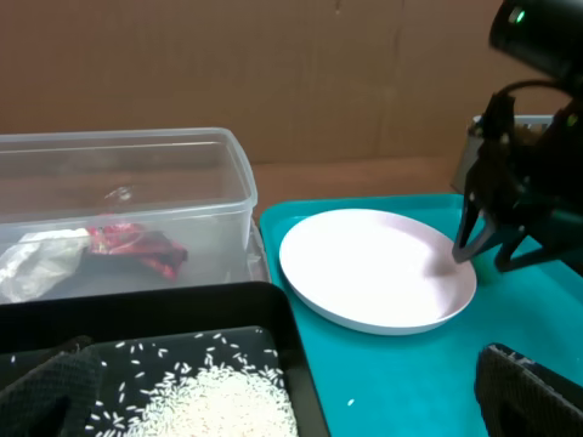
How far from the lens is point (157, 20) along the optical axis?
501mm

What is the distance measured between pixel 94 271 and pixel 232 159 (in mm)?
164

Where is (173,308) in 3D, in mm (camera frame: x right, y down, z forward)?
(-92, 70, 306)

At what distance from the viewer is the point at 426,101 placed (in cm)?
64.1

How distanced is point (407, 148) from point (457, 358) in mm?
438

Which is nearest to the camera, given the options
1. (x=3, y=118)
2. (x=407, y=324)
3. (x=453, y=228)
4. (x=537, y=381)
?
(x=537, y=381)

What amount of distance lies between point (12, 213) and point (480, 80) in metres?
0.690

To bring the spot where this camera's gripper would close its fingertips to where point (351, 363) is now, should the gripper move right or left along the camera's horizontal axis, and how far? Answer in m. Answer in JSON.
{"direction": "right", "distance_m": 0.047}

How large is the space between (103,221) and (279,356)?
0.534ft

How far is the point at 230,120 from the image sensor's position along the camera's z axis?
58.6 centimetres

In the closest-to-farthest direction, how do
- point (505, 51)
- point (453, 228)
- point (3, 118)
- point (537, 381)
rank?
point (537, 381) → point (505, 51) → point (453, 228) → point (3, 118)

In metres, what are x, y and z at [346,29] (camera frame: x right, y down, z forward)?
(0.078, -0.267, 0.557)

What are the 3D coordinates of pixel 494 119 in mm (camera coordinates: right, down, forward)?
(172, -84, 332)

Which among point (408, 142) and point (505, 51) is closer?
point (505, 51)

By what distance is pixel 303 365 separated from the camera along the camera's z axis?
263 millimetres

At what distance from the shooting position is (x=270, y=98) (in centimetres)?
58.3

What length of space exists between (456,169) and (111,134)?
476 mm

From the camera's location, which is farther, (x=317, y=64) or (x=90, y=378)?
(x=317, y=64)

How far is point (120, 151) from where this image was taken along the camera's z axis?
0.428 meters

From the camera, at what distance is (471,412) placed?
27.1cm

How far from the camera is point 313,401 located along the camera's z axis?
239mm

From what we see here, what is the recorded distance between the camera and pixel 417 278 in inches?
15.17

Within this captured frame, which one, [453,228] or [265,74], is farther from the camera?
[265,74]

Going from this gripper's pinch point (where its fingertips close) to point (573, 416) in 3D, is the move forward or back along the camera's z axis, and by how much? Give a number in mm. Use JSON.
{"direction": "back", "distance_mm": 31}

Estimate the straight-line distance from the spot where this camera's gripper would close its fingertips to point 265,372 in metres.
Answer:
0.211

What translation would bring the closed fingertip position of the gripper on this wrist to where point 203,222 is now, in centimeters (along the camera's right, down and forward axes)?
(-6.5, -3.1, 20.0)

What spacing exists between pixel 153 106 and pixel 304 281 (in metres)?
0.353
